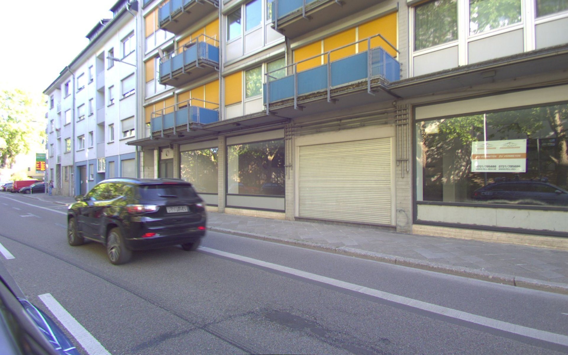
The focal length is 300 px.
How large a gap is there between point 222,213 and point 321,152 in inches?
210

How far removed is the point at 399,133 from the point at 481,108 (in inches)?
73.6

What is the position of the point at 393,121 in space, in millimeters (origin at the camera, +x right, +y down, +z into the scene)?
(3180, -1498, 8218)

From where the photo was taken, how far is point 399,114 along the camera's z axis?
26.2 ft

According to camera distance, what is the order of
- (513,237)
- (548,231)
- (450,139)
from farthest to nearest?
1. (450,139)
2. (513,237)
3. (548,231)

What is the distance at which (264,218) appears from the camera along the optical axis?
11.5 meters

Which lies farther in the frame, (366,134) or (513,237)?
(366,134)

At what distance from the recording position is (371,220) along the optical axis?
28.3 ft

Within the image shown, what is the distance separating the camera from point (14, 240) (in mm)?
7862

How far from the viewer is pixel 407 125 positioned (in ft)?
25.6

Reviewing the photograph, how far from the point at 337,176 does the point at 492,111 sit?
4257mm

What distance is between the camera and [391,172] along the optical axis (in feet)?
27.0

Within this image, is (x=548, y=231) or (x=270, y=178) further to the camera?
(x=270, y=178)

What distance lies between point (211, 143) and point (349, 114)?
7.17 metres

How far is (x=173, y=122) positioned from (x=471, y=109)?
36.4 ft

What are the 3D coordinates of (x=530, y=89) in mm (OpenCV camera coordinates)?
(5361, -1802, 6296)

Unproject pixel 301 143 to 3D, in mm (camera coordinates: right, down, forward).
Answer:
(762, -1118, 10321)

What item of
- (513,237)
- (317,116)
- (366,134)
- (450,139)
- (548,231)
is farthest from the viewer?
(450,139)

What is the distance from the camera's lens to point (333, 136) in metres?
9.46

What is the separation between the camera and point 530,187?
16874 millimetres

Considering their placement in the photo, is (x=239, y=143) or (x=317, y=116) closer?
(x=317, y=116)

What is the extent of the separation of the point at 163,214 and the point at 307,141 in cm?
639

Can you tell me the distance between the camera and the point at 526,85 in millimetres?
6227
